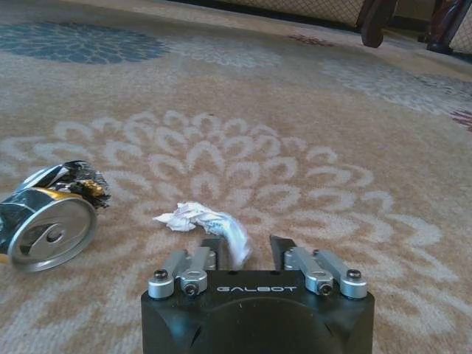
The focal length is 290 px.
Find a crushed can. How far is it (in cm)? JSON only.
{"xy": [48, 221], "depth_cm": 16.6}
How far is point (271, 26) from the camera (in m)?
1.371
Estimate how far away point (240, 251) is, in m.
0.206
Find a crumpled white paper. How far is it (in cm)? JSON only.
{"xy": [203, 221], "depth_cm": 23.5}
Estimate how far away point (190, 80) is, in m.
0.540
